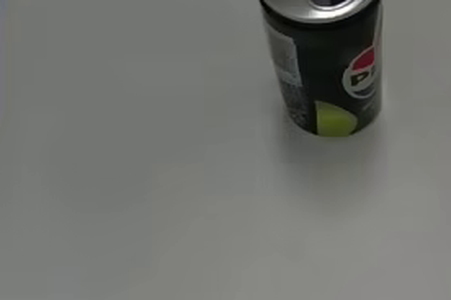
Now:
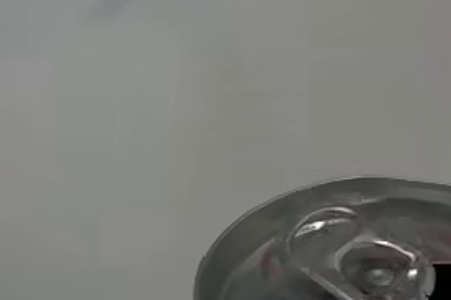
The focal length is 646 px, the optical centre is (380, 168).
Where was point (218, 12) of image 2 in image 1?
out of view
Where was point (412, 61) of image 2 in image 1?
out of view
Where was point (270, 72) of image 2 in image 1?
out of view
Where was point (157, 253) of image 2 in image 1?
out of view
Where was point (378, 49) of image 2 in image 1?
out of view
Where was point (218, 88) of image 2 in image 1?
out of view
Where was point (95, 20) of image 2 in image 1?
out of view
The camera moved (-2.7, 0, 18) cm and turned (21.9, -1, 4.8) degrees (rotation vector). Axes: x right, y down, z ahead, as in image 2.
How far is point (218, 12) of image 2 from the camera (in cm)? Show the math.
Match in image 1: out of view, so can't triangulate
Estimated depth ≈ 34.3 cm
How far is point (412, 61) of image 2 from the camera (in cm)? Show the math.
Match in image 1: out of view, so can't triangulate
Estimated depth ≈ 30.4 cm
